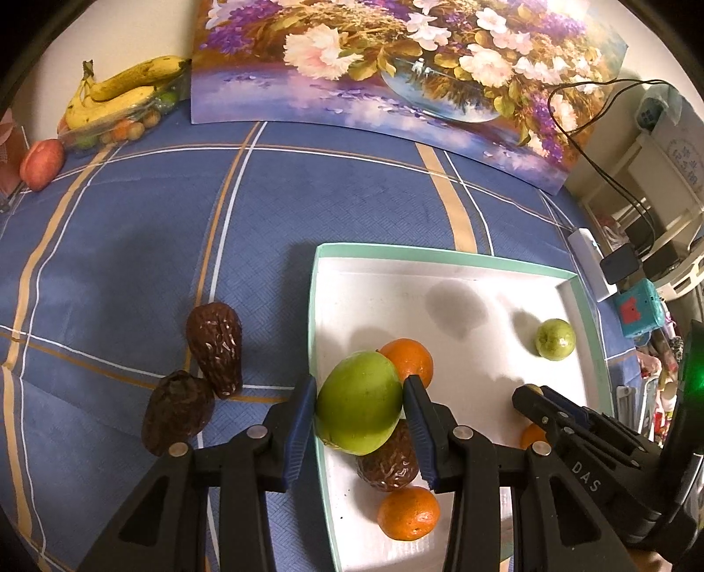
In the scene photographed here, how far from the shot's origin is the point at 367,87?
237 millimetres

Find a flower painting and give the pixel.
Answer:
(396, 66)

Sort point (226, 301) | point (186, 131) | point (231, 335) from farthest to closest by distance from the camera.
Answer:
1. point (186, 131)
2. point (226, 301)
3. point (231, 335)

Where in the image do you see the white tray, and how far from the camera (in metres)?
(440, 258), 0.194 metres

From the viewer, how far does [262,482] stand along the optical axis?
0.062m

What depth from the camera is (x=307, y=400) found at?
9.8 cm

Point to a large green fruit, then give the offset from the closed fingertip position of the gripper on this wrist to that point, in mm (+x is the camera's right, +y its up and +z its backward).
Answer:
(357, 414), offset (1, -8, 26)

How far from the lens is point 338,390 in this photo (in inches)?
4.29

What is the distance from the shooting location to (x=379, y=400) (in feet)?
0.353

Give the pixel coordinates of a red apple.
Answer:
(42, 163)

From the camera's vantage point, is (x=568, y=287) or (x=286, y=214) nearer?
(x=286, y=214)

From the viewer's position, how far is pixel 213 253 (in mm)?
174

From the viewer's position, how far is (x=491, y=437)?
16.8 cm

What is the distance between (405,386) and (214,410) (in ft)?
0.366

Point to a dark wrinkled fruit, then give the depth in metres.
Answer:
(387, 469), 0.120 metres

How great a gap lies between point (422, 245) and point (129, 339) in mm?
236

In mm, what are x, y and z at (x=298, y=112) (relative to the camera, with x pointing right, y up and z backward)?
(-69, 234, -255)

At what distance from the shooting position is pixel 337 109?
258 millimetres

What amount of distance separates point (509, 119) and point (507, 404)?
1.191ft

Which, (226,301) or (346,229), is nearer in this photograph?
(226,301)

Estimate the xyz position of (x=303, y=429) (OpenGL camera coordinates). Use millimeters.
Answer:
(-19, -43, -88)

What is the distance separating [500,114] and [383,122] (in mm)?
168
